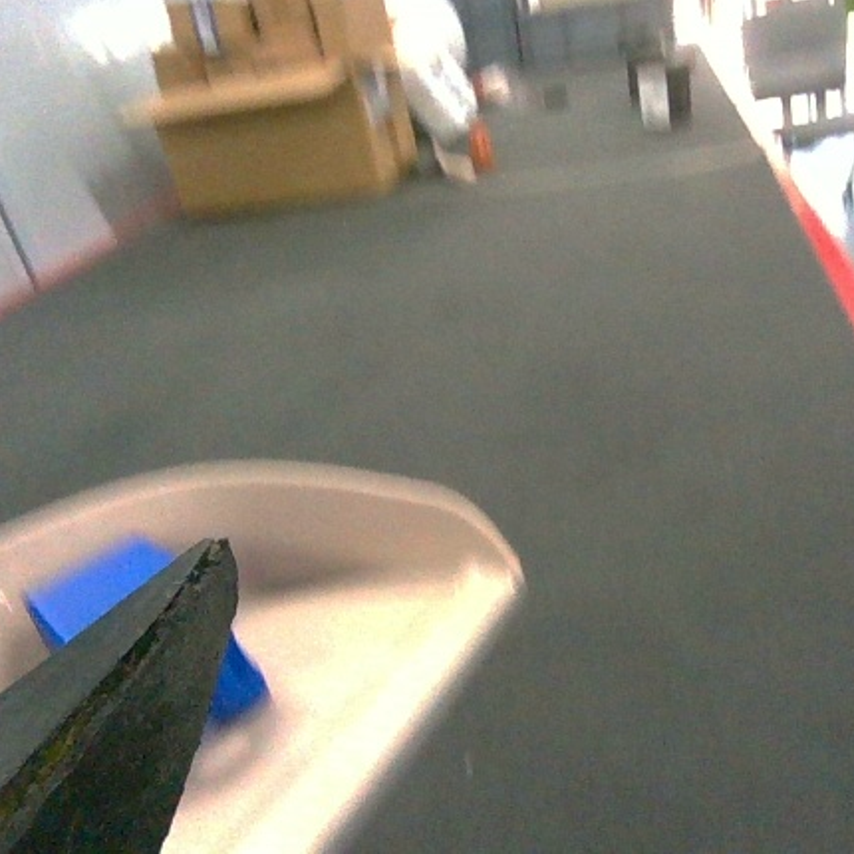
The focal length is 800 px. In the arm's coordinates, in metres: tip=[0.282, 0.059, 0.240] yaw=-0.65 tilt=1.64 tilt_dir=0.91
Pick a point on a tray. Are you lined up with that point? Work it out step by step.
Tray: at (332, 517)
Where the gripper would land, going straight down: below the picture
Gap right in the picture: about -0.083 m
Gap up in the picture: about 0.155 m
Picture right, in the arm's axes = (cos(yaw), sin(yaw)) = (cos(-0.65), sin(-0.65)) = (0.796, -0.605)
Picture up, in the arm's axes = (-sin(yaw), cos(yaw)) = (0.605, 0.796)
Move = gap right * picture right + gap up * picture up = -0.083 * (0.796, -0.605) + 0.155 * (0.605, 0.796) = (0.028, 0.174) m
New position = tip + move = (0.282, 0.059) + (0.028, 0.174) = (0.310, 0.233) m
Distance to move = sqrt(0.028^2 + 0.174^2) = 0.176 m
Lined up (within 0.02 m)? 0.176 >= 0.02, so no
